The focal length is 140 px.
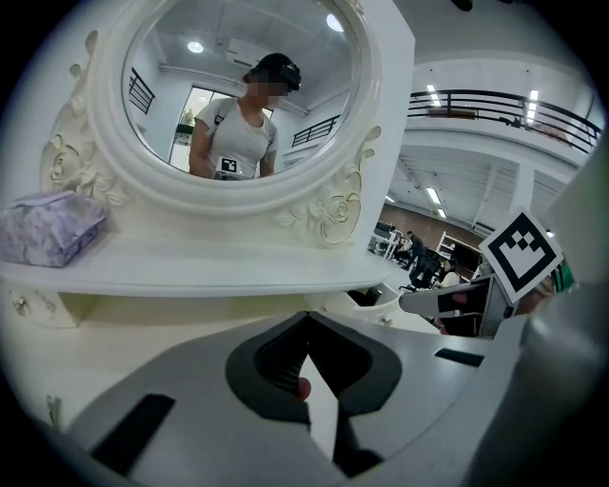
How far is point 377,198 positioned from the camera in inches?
17.03

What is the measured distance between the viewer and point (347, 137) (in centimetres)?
24.0

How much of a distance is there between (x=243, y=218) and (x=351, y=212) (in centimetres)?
24.3

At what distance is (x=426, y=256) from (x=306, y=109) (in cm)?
636.3

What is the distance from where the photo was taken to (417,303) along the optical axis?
14.6 cm

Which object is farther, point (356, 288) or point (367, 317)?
point (356, 288)

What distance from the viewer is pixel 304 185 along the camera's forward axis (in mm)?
236

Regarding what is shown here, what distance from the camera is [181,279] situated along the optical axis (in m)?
0.11

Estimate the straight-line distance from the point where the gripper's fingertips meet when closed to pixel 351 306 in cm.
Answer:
11.1

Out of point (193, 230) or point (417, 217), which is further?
point (417, 217)

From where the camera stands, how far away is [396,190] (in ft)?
12.65

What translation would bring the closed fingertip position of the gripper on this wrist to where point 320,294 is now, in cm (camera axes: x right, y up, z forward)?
(1.7, -4.2, 14.2)

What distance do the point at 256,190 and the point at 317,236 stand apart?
16.1cm

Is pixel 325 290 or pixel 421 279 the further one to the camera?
pixel 421 279

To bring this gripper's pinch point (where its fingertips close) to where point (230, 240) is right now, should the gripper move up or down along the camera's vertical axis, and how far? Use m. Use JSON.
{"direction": "up", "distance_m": 0.057}

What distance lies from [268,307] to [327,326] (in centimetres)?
18.7

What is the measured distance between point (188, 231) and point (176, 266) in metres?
0.08

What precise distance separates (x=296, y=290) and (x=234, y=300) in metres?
0.13

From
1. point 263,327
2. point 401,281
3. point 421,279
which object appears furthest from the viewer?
point 401,281

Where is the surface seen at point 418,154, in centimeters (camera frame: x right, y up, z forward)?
(203.0, 159.4, 197.8)

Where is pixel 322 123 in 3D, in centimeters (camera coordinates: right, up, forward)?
(52.0, 390.3, 390.7)

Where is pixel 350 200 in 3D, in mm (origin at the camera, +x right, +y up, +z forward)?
(103, 98, 319)

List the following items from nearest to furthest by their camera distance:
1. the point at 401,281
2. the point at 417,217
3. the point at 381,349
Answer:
the point at 381,349 → the point at 401,281 → the point at 417,217

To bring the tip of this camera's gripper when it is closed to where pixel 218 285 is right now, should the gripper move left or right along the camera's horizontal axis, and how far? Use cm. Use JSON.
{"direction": "left", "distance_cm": 9.6}

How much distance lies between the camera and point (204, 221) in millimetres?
189

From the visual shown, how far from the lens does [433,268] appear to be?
2.30 m

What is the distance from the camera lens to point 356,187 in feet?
1.03
